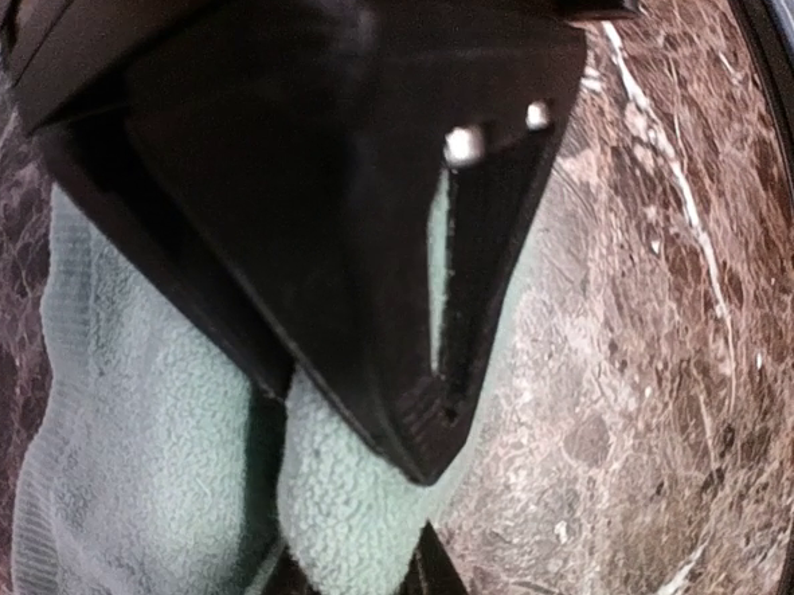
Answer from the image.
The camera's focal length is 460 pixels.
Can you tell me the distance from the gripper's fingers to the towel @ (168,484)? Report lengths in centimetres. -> 4.3
